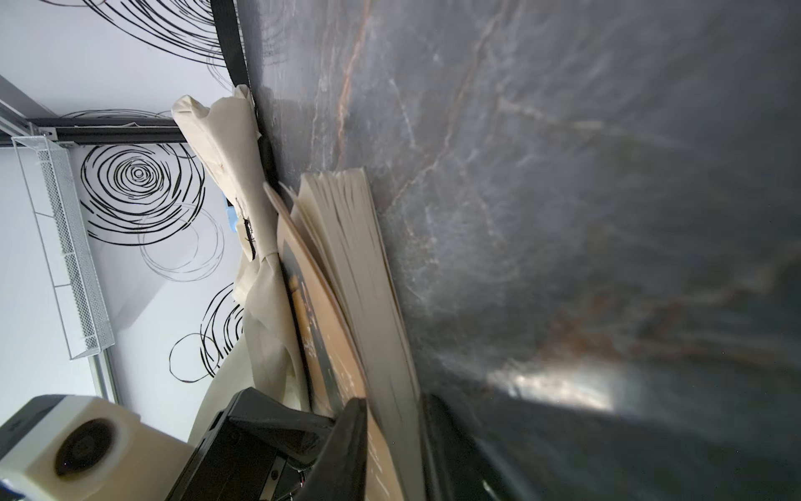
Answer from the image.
Is it an upward or downward move in the gripper's image to point at the book?
Answer:
Up
How far should I advance the hand so its fingertips are level with the book?
Answer:
About 1.3 cm
Compared with the jaws, is the book on the left or the right?
Answer:
Left
